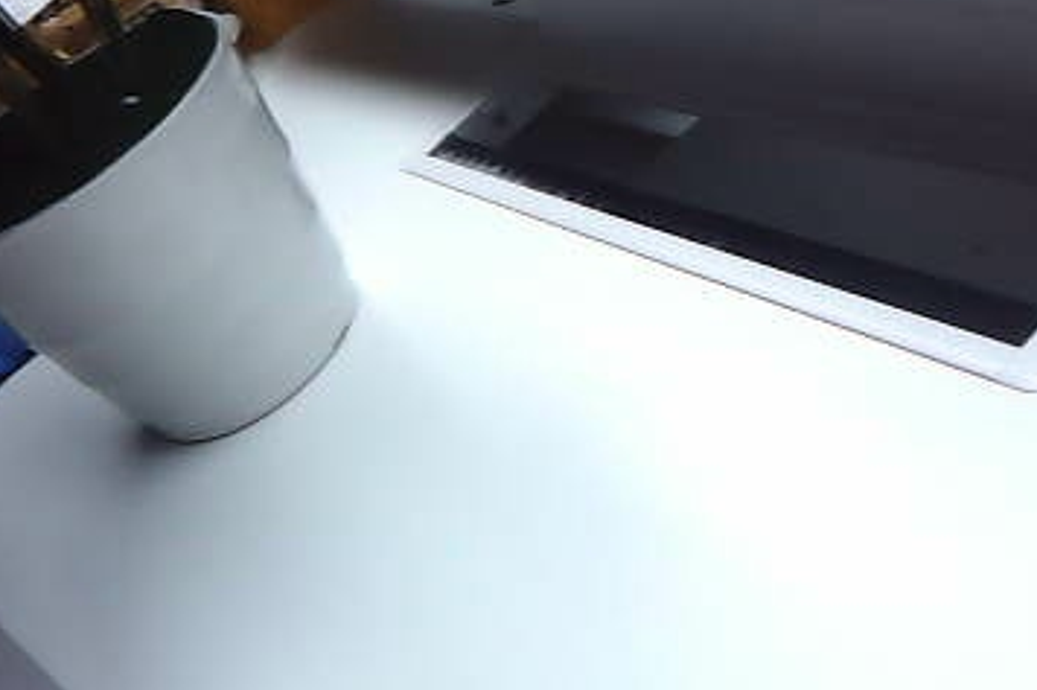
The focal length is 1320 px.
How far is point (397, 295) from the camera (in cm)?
61.0
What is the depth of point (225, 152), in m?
0.52
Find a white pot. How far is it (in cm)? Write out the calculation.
Position in the image: (184, 283)
Opposite edges: (30, 342), (291, 161)
Span in the image = sqrt((291 - 30)^2 + (342 - 161)^2) = 318 px
Real span: about 12.9 cm
Distance from the camera = focal length * real span / span in the image = 1320 * 12.9 / 318 = 53.5 cm
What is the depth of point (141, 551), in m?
0.55
